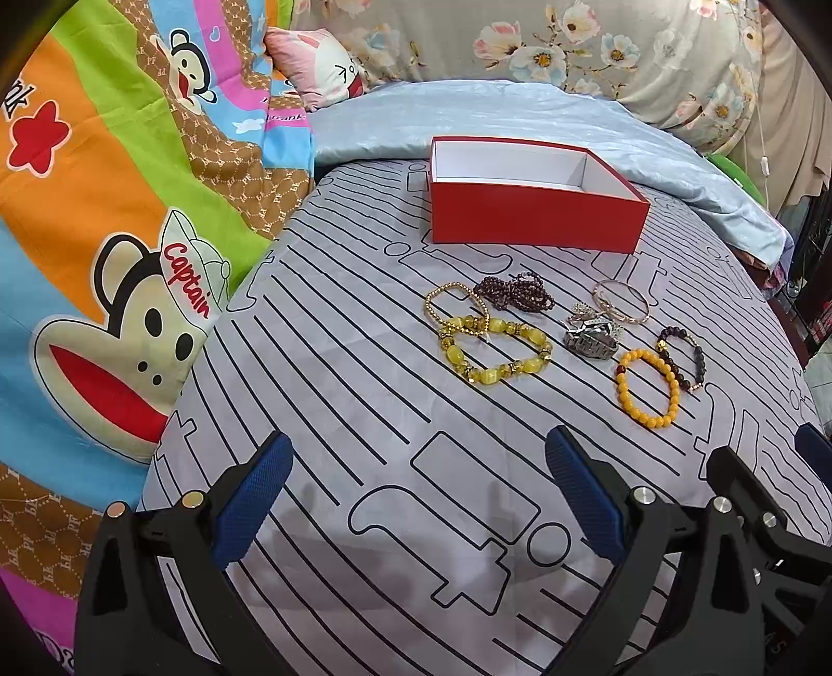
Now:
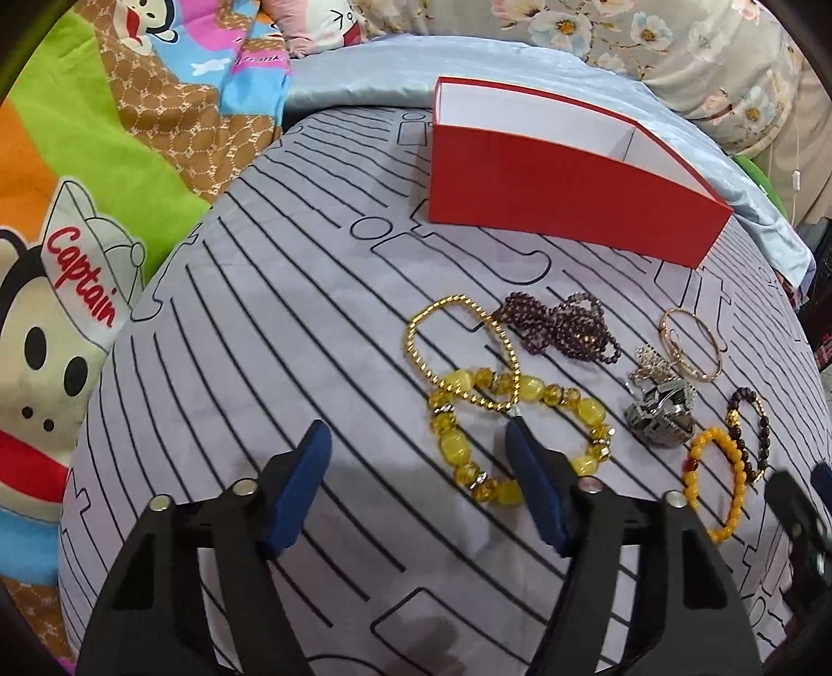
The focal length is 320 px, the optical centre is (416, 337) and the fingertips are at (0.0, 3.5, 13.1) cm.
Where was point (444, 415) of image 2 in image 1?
[447, 338]
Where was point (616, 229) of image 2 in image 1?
[564, 235]
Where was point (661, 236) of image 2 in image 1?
[599, 235]
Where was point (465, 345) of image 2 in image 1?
[458, 307]
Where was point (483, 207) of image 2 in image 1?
[468, 231]
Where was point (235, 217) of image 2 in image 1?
[301, 245]
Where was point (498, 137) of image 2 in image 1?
[477, 185]
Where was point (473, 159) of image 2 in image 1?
[460, 202]
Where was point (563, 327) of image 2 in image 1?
[515, 292]
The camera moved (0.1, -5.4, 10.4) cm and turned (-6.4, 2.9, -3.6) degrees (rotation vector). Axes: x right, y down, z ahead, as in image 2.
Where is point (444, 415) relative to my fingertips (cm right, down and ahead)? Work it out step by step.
In image 1: (447, 338)
Lens distortion: small
Corrected for the turn = (447, 338) rotated by (6.4, -2.9, 3.6) degrees = (432, 304)
Shift in y = 304 - 415 = -111 px
Pixels from centre = 304 - 337 = -33 px
Depth = (focal length · move down - pixels from centre · move ahead) / shift = (320 · (-5.4) - (-33) · 10.4) / (-111) = (-1728 - (-343.2)) / (-111) = -1384.8 / (-111) = 12.5 cm
Right of the camera = (x - centre x) · depth / focal length = (444 - 416) · 12.5 / 320 = 1.1 cm
Down from the camera = (y - centre y) · depth / focal length = (415 - 337) · 12.5 / 320 = 3.0 cm
Offset = (right, down, depth) - fingertips = (1.1, 3.0, 12.5) - (0.0, 3.5, 13.1) = (1.1, -0.5, -0.6) cm
Is that point where the fingertips would close? yes
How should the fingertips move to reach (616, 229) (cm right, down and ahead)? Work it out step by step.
In image 1: (564, 235)
Lens distortion: too large to triangulate
Estimated depth ≈ 17.5 cm
Right of the camera ≈ 13.4 cm
Down from the camera ≈ -7.3 cm
Offset = (right, down, depth) - fingertips = (13.4, -7.3, 17.5) - (0.0, 3.5, 13.1) = (13.4, -10.8, 4.4) cm
Is that point where the fingertips would close? no
